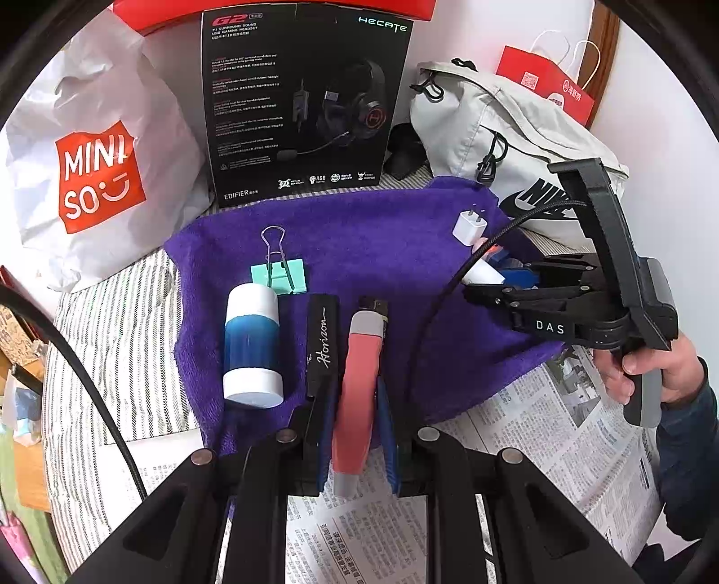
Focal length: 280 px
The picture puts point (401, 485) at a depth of 6.6 cm.
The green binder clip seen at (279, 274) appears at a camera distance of 20.5 cm.
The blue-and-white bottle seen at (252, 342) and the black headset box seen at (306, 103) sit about 23.8 cm from each other.
